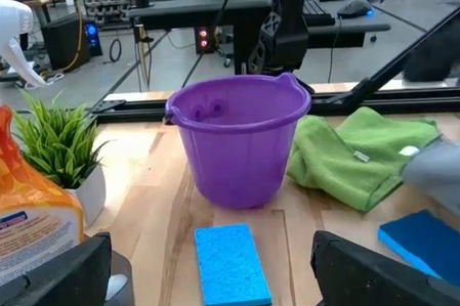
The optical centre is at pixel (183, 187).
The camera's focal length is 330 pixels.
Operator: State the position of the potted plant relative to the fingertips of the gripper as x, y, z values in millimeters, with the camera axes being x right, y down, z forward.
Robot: [-150, -82, 262]
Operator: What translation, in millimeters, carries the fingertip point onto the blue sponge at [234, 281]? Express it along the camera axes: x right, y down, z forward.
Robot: [39, 72, 208]
